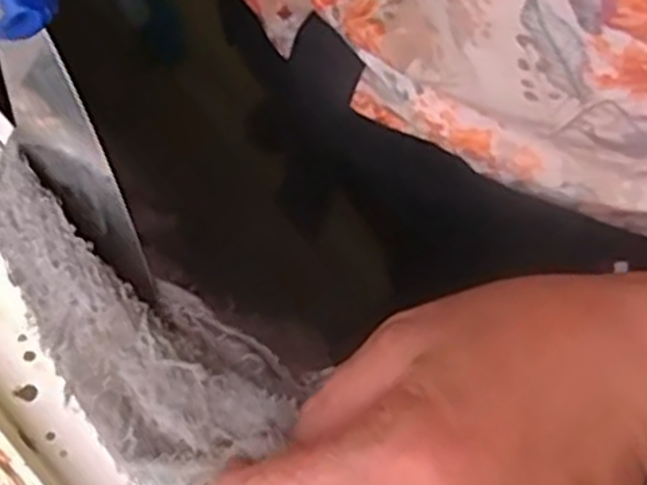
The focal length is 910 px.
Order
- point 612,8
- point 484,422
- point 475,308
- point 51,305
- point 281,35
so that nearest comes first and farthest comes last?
point 612,8
point 484,422
point 475,308
point 51,305
point 281,35

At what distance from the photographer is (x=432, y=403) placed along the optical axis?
9.54 inches

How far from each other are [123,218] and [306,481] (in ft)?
0.38

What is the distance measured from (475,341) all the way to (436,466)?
38 mm

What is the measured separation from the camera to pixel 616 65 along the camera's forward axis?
0.22 m

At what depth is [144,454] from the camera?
11.23 inches

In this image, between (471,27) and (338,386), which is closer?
(471,27)

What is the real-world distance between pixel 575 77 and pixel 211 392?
0.14 m

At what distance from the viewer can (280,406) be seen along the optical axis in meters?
0.29

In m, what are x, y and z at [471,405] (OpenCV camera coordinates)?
(0.039, 0.042, 0.241)

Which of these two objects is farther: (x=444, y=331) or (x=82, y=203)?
(x=82, y=203)

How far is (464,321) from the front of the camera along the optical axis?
0.26 meters

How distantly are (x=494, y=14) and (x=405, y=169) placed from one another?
147 mm

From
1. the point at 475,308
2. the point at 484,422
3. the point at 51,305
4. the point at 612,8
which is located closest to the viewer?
the point at 612,8

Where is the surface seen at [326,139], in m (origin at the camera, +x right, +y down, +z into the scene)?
(0.001, -0.046, 0.405)

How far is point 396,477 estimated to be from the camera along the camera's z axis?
239mm

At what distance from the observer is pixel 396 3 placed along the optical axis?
0.29m

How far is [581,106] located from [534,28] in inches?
0.98

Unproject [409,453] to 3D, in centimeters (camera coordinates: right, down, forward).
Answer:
(2.2, 5.3, 23.6)

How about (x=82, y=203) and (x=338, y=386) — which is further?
(x=82, y=203)

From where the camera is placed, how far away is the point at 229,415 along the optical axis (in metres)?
0.29

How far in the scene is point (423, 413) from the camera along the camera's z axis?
24.0cm

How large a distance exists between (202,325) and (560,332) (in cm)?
11.7
